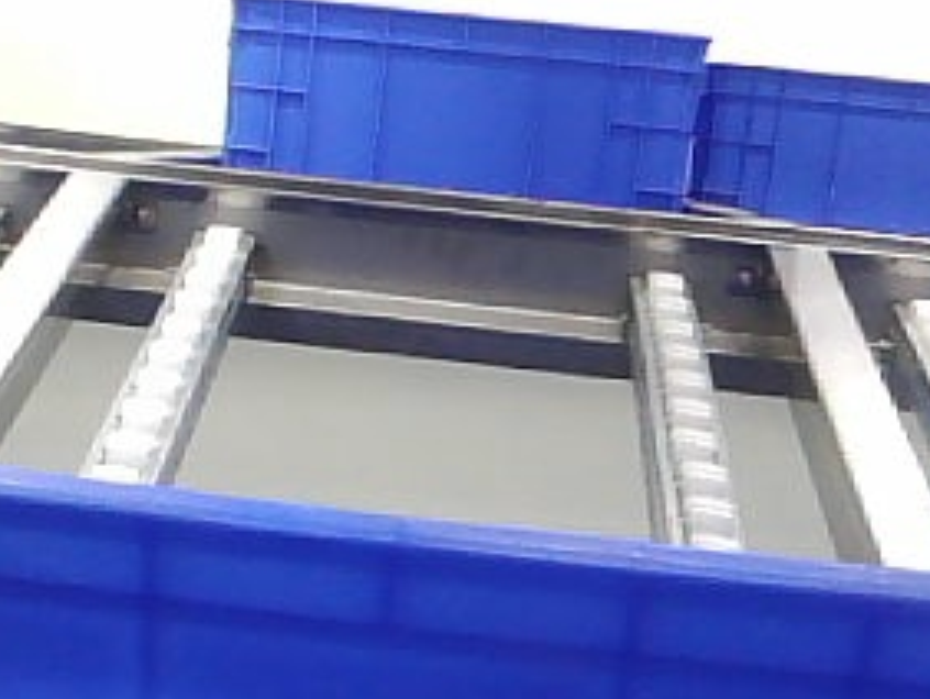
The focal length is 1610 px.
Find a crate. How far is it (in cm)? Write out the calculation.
Position in the image: (341, 87)
Edge pixels: (231, 79), (694, 125)
Size in the image = √((694 - 231)² + (125 - 79)²) = 465 px
Actual size ≈ 39.3 cm
Distance = focal length × actual size / size in the image = 1610 × 39.3 / 465 = 136.1 cm
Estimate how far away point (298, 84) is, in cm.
137.0
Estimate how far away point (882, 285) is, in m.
1.03
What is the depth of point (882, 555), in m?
0.70
